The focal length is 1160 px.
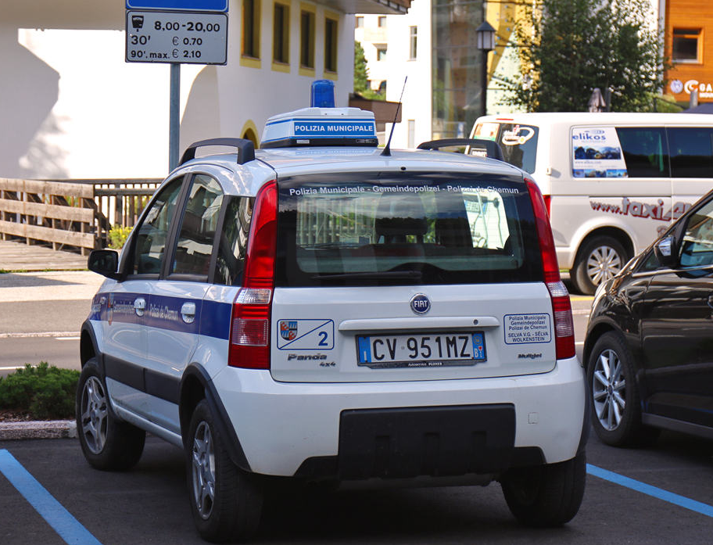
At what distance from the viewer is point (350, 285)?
15.3 ft

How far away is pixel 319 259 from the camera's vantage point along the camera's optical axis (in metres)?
4.69

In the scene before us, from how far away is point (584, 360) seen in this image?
7.39m

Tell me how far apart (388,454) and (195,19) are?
424 cm

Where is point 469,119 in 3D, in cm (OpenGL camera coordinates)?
(468, 635, -4796)

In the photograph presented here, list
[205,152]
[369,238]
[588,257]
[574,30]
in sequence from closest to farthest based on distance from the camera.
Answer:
1. [369,238]
2. [588,257]
3. [205,152]
4. [574,30]

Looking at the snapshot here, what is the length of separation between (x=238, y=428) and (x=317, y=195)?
1002 mm

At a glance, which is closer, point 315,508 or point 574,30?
point 315,508

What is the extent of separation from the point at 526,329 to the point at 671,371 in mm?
2073

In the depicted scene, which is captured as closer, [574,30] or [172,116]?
[172,116]

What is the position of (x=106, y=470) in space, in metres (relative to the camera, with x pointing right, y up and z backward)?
(-1.39, -1.10, -6.39)

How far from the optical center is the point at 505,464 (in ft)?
15.7

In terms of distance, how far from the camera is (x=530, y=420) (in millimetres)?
4780

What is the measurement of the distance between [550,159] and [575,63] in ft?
61.4

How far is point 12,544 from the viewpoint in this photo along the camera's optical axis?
488cm

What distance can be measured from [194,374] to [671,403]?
302 centimetres

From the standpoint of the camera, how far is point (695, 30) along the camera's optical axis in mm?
59945

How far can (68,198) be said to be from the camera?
21.2m

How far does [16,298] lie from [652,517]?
453 inches

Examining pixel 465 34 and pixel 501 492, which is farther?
pixel 465 34

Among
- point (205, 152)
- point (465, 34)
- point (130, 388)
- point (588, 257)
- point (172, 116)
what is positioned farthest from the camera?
point (465, 34)

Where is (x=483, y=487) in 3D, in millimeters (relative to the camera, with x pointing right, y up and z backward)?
(672, -1138, -6116)

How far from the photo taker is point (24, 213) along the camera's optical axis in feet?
72.2
